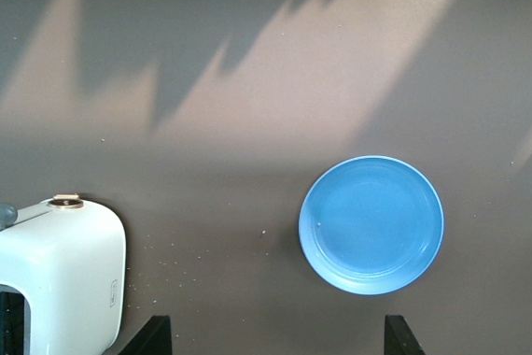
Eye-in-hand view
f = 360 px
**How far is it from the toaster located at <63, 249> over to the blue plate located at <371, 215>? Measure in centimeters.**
38.0cm

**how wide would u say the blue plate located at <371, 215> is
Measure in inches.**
7.8in

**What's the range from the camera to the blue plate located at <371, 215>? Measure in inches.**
20.2in

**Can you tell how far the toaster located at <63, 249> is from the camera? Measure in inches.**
15.3in

